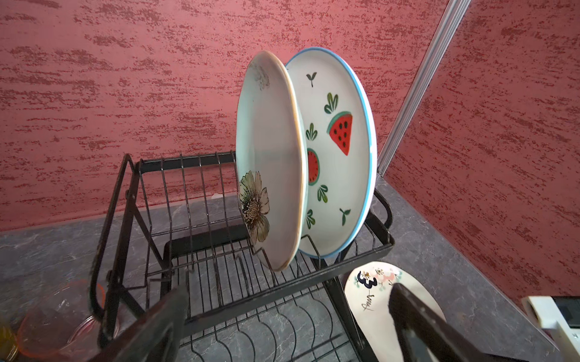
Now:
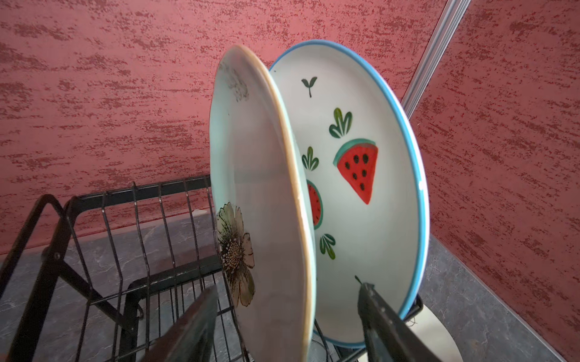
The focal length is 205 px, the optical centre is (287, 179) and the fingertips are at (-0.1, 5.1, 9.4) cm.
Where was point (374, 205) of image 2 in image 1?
[350, 155]
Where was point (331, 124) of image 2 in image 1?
[325, 104]
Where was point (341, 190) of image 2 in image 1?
[331, 149]
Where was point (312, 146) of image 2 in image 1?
[313, 122]
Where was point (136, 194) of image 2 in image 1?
[183, 162]
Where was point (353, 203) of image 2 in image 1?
[339, 156]
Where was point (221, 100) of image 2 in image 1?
[248, 90]
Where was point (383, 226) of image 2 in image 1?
[355, 165]
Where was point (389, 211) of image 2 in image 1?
[358, 157]
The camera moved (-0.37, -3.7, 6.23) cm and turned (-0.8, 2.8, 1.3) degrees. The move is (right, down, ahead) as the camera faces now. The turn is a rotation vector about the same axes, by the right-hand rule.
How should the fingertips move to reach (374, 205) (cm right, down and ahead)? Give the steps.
Match in image 1: (350, 155)
Lens distortion: small
Corrected for the turn = (350, 155) rotated by (0.8, -2.8, -1.3) degrees = (339, 151)
Disparity in y = 151 - 205 = -54 px
Pixels from centre = 151 - 179 = -28 px
Depth = (focal length * move down - pixels from centre * move ahead) / disparity = (205 * (-3.7) - (-28) * 6.23) / (-54) = (-758.5 - (-174.44)) / (-54) = -584.06 / (-54) = 10.8 cm
Right of the camera = (x - centre x) * depth / focal length = (374 - 287) * 10.8 / 205 = 4.6 cm
Down from the camera = (y - centre y) * depth / focal length = (205 - 179) * 10.8 / 205 = 1.4 cm
Offset = (right, down, depth) - fingertips = (4.6, 1.4, 10.8) - (-0.1, 5.1, 9.4) = (4.7, -3.7, 1.4) cm
Between the fingers? no
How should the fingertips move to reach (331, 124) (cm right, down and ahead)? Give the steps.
Match in image 1: (325, 104)
Lens distortion: small, but non-square pixels can throw off triangulation
Depth: about 13.1 cm
Right of the camera: about 2.8 cm
Down from the camera: about -3.3 cm
Offset = (right, down, depth) - fingertips = (2.8, -3.3, 13.1) - (-0.1, 5.1, 9.4) = (2.9, -8.4, 3.7) cm
Between the fingers? no
